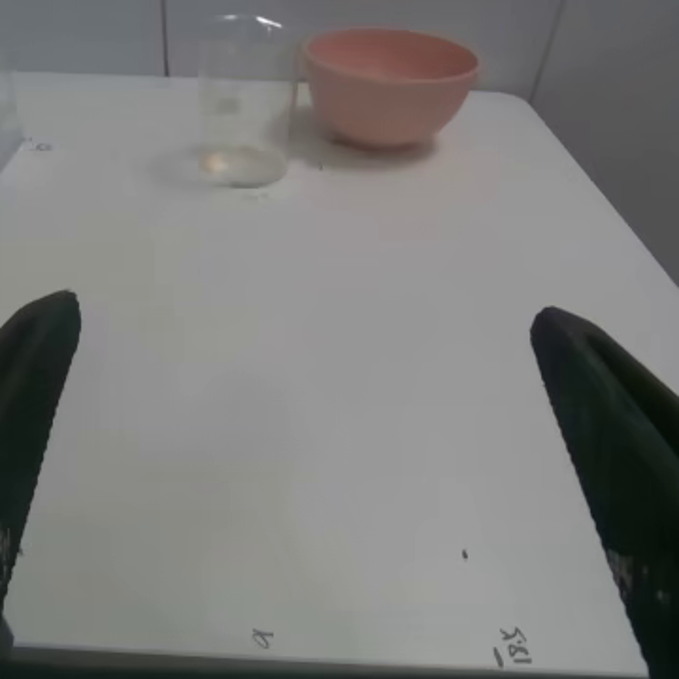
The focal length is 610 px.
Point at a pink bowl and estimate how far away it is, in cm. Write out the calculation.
Position in the image: (361, 83)
Edges: (310, 88), (470, 88)
Size in pixels = 470 − 310 = 160 px
Physical size ≈ 12.6 cm
Distance from the camera = focal length × physical size ÷ size in pixels = 610 × 12.6 ÷ 160 = 48.0 cm
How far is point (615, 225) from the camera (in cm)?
44.9
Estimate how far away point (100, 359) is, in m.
0.327
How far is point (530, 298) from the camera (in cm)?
37.8
